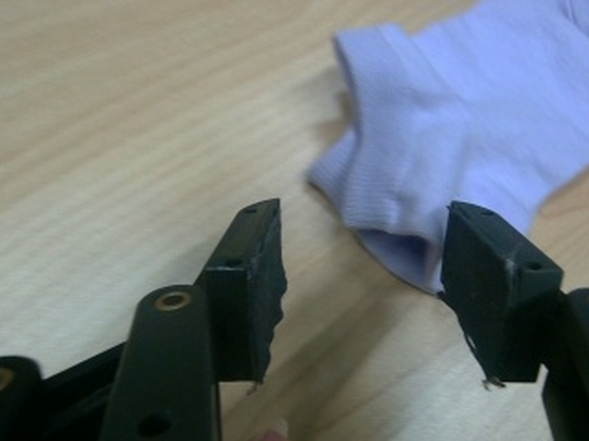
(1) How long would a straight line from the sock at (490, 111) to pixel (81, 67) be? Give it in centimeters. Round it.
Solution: 15 centimeters
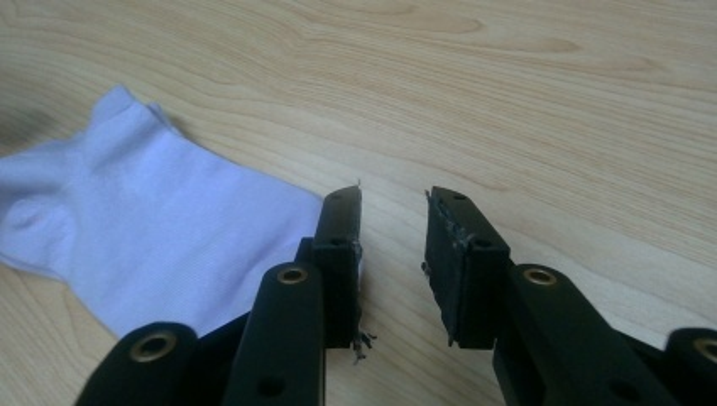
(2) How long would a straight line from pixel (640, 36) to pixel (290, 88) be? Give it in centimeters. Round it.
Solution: 18 centimeters
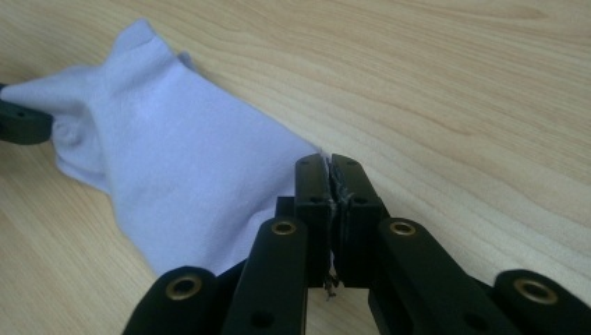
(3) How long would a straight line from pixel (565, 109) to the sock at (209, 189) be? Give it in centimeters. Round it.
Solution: 17 centimeters
